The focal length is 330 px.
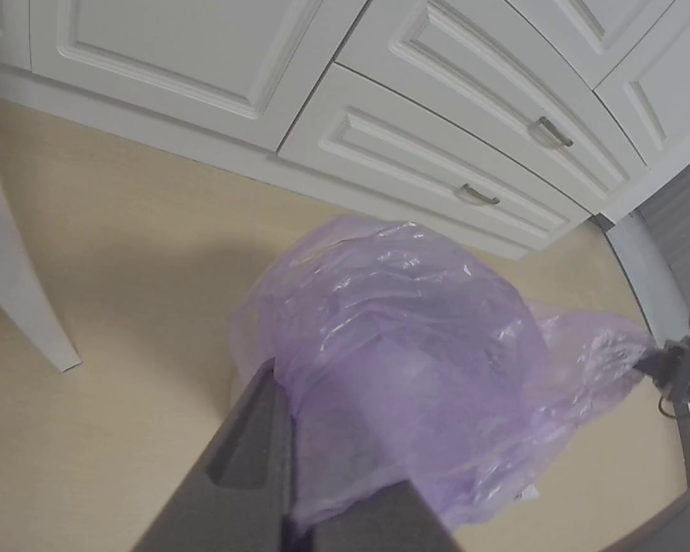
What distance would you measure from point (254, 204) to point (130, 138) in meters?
0.237

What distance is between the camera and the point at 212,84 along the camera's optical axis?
354 millimetres

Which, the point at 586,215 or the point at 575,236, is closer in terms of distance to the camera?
the point at 586,215

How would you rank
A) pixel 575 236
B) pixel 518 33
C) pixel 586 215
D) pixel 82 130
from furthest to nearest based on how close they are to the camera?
pixel 575 236, pixel 586 215, pixel 82 130, pixel 518 33

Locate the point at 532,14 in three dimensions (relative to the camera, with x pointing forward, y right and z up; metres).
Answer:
(0.304, 0.256, 0.310)

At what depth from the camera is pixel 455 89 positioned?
15.84 inches

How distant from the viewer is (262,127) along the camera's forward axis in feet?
1.411

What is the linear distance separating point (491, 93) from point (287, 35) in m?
0.306

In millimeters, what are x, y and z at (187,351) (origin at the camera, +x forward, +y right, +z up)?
(372, -185, -97)

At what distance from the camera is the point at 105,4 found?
225mm

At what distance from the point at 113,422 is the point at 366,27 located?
0.531 metres

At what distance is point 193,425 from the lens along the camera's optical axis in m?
0.342

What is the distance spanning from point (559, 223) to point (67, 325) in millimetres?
1000

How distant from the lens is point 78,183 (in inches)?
13.91

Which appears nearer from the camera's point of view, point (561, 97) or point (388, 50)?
point (388, 50)

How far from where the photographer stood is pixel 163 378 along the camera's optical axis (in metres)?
0.343

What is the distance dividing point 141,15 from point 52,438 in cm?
48.4

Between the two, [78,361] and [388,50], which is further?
[388,50]

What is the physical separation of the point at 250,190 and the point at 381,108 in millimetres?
258

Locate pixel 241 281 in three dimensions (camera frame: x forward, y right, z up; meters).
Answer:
(0.451, -0.145, -0.011)

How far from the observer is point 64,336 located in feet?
0.667

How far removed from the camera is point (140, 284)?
0.365m

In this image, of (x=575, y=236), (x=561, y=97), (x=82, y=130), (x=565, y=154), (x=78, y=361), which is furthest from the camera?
(x=575, y=236)
